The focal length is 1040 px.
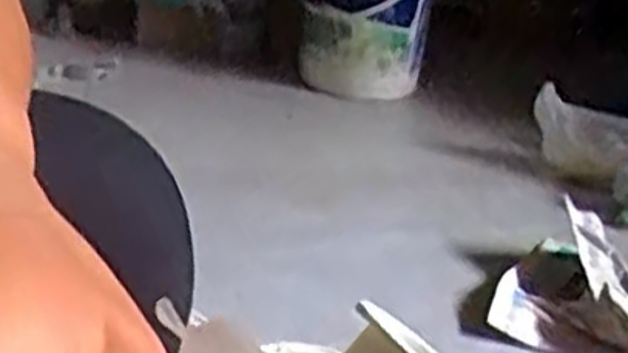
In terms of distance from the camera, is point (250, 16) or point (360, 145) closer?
point (360, 145)

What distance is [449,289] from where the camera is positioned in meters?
1.47

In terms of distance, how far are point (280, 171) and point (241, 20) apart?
0.35m

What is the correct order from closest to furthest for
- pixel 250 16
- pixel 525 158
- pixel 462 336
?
pixel 462 336 < pixel 525 158 < pixel 250 16

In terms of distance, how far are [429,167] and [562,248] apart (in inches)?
13.97

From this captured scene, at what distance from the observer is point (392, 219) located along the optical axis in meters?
1.65

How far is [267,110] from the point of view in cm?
192.7

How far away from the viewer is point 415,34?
6.070 feet

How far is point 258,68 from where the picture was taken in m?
1.98

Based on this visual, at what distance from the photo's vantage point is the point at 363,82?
1.87 metres

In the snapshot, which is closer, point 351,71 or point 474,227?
point 474,227

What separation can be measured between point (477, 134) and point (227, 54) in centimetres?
50.6

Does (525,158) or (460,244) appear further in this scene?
(525,158)

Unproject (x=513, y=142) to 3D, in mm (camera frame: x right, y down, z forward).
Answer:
(339, -58, 1778)

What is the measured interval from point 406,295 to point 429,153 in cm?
29.1

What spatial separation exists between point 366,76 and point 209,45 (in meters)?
0.35

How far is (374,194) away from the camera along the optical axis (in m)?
1.71

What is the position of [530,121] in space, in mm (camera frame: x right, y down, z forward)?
(360, -93, 1737)

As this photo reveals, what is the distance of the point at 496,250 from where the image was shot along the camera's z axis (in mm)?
1435

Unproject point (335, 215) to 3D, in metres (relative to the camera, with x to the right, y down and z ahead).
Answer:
(0.036, 0.064, 1.745)

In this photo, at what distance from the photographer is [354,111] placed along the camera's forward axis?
1869 millimetres

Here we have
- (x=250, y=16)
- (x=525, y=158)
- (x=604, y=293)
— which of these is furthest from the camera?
(x=250, y=16)

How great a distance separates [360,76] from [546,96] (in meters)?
0.35
